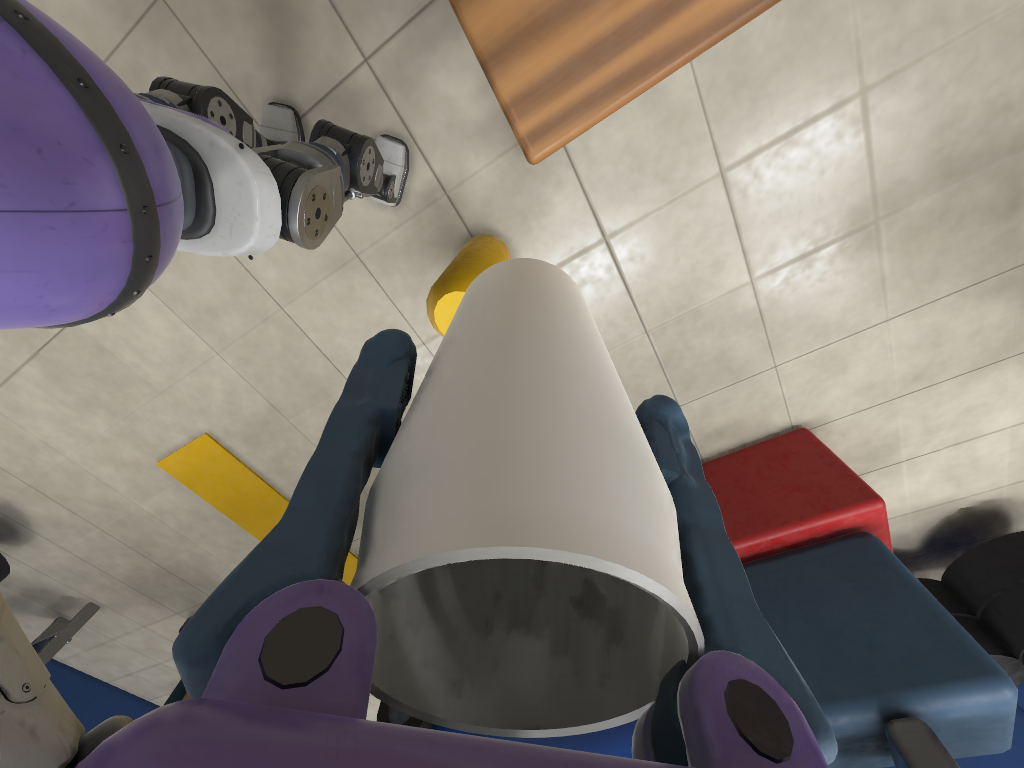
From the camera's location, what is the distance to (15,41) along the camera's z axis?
0.314 meters

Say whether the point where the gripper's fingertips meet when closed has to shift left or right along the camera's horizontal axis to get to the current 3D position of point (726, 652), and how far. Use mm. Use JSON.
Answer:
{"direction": "right", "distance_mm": 31}

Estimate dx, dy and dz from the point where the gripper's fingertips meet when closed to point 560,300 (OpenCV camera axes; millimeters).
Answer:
(14, -36, 4)

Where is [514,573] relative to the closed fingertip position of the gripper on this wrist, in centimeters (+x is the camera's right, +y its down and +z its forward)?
(-0.4, 5.4, -1.9)

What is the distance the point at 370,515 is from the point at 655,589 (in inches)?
2.04

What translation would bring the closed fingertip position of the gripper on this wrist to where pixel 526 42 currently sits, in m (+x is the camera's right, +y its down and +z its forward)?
(0.012, -0.383, 0.278)

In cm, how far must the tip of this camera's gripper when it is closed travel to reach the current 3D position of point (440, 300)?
73.0

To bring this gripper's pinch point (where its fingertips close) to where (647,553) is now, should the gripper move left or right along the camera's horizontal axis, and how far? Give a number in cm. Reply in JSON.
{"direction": "right", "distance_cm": 1.6}

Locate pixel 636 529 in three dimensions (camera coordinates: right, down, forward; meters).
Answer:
(0.020, 0.023, 0.061)

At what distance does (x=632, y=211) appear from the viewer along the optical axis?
1263mm

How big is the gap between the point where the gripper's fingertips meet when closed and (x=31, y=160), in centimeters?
48.8

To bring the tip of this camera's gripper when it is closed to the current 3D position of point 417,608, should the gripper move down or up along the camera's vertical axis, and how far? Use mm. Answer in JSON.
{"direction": "down", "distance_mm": 51}

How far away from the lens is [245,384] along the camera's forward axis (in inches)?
65.56

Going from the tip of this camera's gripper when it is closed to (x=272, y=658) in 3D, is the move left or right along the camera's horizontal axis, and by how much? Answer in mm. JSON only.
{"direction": "left", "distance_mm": 33}

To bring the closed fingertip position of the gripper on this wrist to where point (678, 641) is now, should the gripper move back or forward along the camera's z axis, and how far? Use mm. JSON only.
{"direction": "back", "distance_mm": 67}

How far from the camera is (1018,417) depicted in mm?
1609

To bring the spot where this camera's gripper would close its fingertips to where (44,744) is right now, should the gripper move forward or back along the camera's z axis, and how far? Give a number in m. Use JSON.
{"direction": "forward", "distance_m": 0.028}

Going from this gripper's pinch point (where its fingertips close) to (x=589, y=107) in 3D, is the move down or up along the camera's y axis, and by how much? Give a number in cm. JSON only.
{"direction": "up", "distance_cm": 33.1}

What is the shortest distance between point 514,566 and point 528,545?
77 mm

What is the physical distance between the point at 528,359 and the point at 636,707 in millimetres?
75
